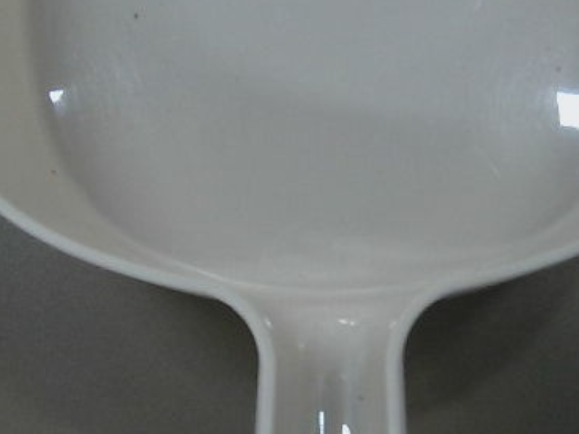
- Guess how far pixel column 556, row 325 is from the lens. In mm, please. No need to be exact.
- around 213mm
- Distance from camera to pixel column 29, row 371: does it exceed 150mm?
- yep
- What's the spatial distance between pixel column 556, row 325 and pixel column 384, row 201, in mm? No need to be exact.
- around 64mm
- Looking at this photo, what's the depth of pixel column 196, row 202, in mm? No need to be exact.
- around 229mm
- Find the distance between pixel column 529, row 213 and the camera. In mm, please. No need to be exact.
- around 219mm
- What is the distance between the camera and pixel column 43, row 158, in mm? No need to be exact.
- around 230mm
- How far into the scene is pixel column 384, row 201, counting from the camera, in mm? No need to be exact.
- around 225mm
